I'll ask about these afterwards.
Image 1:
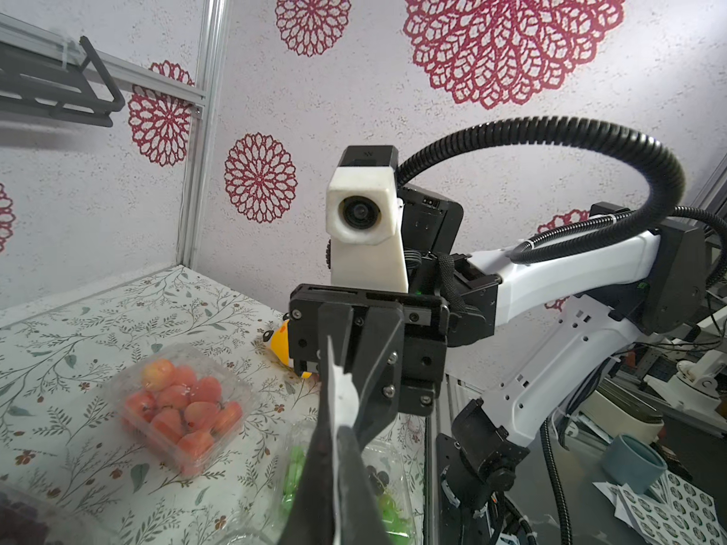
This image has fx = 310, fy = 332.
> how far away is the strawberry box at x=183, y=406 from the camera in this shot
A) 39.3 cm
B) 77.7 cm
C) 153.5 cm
A
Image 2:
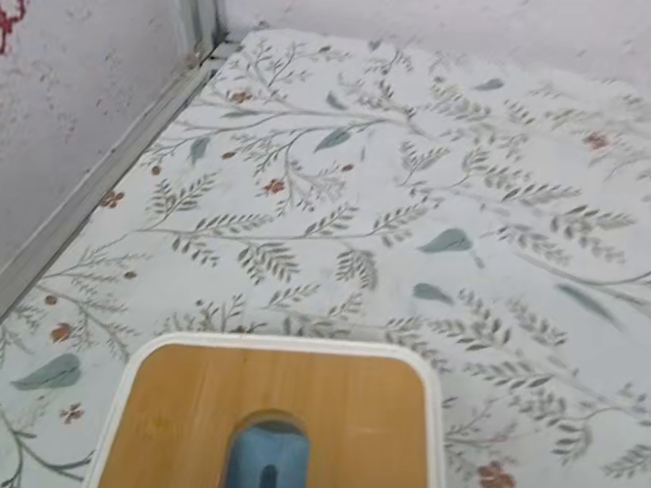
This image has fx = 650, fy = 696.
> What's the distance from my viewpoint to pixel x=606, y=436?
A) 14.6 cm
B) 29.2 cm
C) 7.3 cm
B
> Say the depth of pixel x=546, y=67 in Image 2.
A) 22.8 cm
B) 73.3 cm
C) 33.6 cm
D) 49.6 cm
D
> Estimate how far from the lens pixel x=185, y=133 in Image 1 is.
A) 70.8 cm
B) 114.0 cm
A
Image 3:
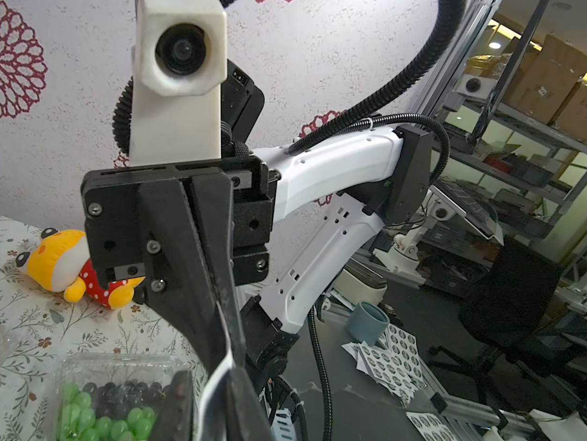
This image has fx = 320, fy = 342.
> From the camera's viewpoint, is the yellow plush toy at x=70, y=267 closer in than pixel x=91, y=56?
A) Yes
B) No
A
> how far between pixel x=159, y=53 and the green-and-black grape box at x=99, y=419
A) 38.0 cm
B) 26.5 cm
A
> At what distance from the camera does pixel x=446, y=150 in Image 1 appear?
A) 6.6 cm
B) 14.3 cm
B
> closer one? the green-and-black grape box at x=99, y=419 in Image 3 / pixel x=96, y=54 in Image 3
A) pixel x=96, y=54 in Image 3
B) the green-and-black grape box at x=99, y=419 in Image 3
B
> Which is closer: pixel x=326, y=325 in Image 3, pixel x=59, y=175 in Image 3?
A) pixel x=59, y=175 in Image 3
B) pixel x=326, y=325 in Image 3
A
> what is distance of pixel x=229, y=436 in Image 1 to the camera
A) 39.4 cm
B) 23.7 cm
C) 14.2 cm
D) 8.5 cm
A
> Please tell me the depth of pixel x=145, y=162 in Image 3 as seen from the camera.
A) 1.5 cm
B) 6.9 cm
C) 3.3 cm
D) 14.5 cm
D
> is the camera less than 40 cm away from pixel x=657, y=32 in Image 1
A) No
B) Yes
A
